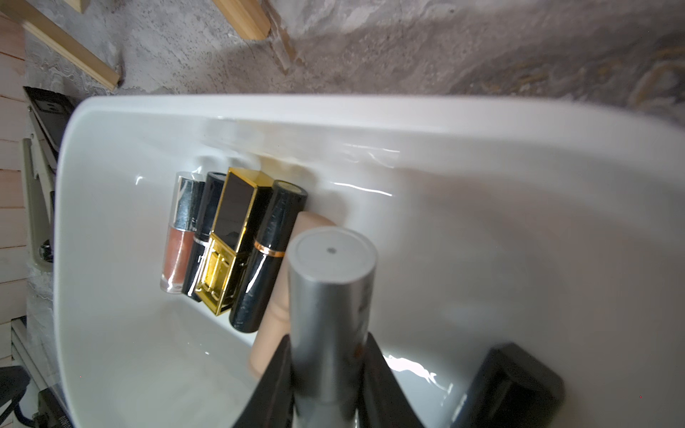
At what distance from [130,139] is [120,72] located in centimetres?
16.2

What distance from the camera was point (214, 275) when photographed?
135mm

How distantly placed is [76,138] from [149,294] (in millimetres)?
98

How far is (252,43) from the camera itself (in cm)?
14.6

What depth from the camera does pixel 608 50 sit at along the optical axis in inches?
2.96

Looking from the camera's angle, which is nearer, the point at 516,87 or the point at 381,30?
the point at 516,87

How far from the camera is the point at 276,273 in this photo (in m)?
0.119

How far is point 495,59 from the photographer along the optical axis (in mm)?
89

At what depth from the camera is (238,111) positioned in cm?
6.2

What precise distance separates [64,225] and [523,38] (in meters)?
0.223

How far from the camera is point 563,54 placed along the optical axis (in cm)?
8.0

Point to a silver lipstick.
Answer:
[330, 289]

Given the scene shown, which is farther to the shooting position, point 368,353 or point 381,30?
point 381,30

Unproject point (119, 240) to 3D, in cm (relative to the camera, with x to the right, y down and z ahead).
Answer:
(-12.6, 1.7, 14.4)

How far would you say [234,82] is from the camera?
15.4cm

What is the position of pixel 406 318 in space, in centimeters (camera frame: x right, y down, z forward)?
(3.5, 4.5, 10.6)

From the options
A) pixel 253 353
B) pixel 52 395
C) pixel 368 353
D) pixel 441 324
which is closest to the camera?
pixel 368 353

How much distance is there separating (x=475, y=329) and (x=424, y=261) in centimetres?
3.0
